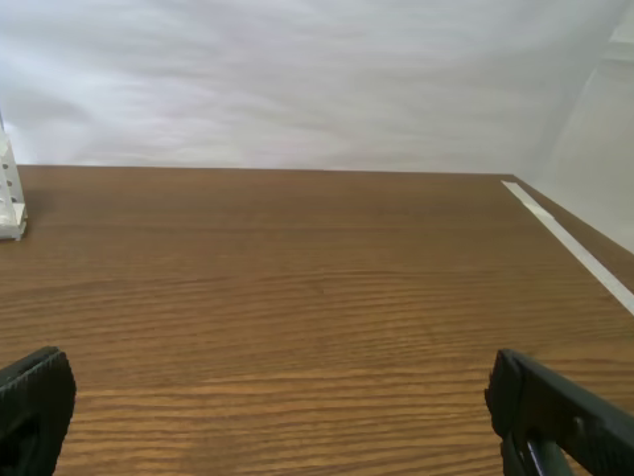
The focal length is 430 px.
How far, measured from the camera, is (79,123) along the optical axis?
535 mm

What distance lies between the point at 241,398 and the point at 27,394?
234mm

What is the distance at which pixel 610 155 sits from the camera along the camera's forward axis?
68.3 cm

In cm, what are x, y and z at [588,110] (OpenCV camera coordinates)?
(41.9, -19.8, 70.8)

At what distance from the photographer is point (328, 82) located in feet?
1.96

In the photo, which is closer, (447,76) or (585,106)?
(447,76)

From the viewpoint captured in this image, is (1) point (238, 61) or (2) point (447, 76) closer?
(1) point (238, 61)

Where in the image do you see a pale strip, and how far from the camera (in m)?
(598, 270), 0.535 m

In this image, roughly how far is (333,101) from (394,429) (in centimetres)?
45.3

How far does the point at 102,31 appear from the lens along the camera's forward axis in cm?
49.0

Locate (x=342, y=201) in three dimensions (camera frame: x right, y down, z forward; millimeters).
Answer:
(33, -49, 590)

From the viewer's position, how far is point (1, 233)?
1.303 feet

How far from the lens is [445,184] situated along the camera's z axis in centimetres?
69.4

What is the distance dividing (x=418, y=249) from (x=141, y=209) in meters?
0.33

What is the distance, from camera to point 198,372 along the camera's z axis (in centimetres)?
30.9

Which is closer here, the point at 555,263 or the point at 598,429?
the point at 598,429

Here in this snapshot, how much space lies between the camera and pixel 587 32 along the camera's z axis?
0.66 meters

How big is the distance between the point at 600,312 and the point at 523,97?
372 millimetres
